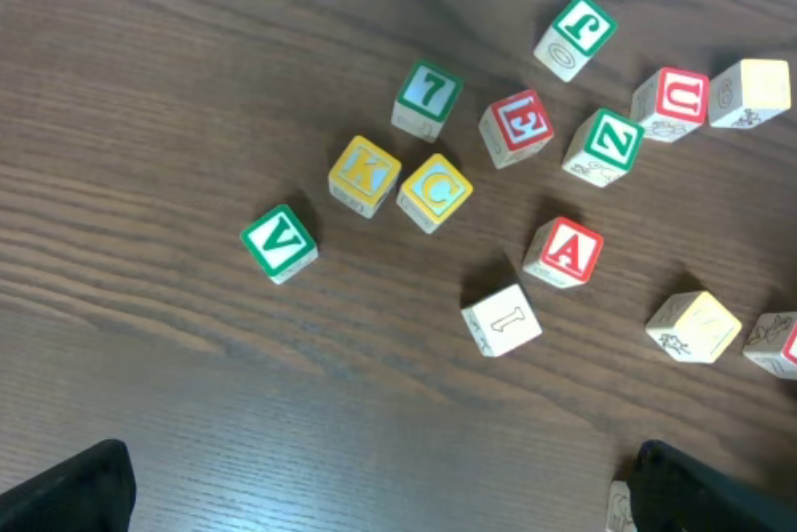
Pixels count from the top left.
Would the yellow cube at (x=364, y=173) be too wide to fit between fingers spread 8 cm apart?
No

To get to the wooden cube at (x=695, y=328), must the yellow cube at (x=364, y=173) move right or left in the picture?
right

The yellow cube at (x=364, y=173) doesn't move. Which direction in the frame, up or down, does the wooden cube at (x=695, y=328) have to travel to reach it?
up

